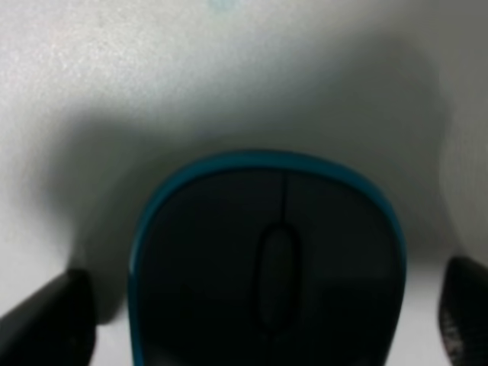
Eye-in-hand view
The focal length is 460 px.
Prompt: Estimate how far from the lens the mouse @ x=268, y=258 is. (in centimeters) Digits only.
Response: 9.0

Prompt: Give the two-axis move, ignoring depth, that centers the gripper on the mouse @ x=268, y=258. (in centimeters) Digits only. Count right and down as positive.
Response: (0.0, -2.8)

